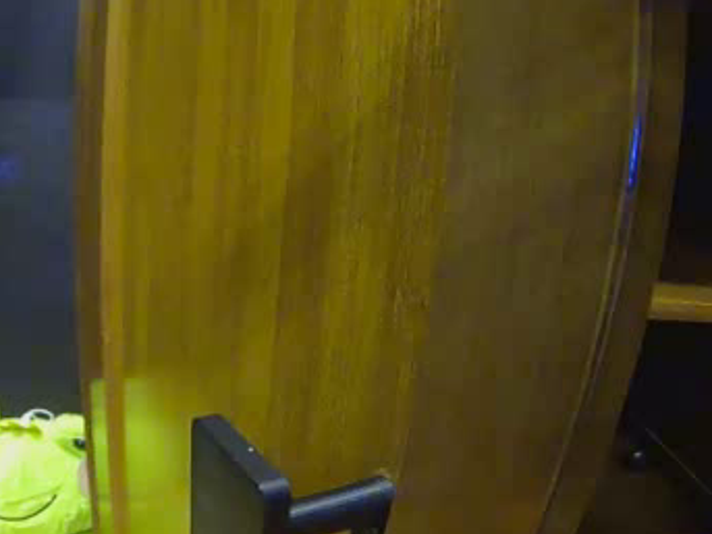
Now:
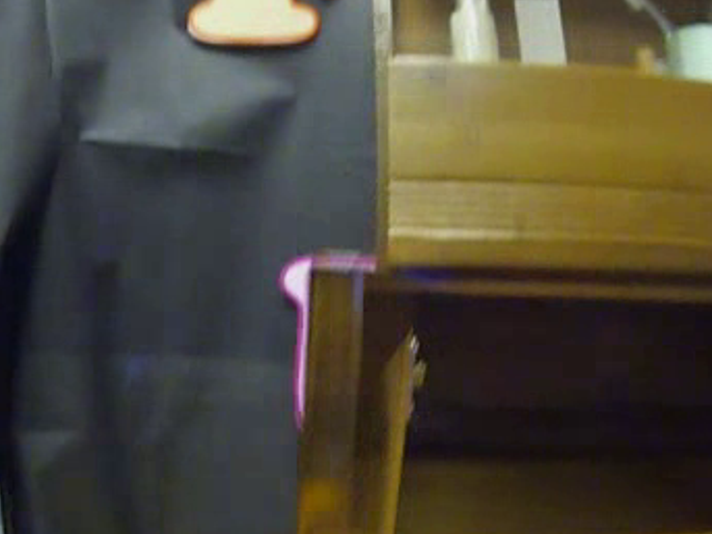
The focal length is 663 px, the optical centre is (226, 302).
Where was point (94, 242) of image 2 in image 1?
out of view
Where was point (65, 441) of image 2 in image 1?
out of view
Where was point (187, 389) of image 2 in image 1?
out of view
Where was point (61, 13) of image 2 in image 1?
out of view
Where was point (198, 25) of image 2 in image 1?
out of view
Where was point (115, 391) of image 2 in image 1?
out of view
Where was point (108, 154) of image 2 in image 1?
out of view
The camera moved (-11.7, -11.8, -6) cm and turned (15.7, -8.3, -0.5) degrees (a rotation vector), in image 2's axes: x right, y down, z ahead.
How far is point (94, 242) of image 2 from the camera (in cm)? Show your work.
Same point in image 1: out of view, so can't triangulate
Depth by eye: about 72.0 cm
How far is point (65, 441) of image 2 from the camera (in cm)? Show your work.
Same point in image 1: out of view, so can't triangulate
Depth by eye: about 69.5 cm
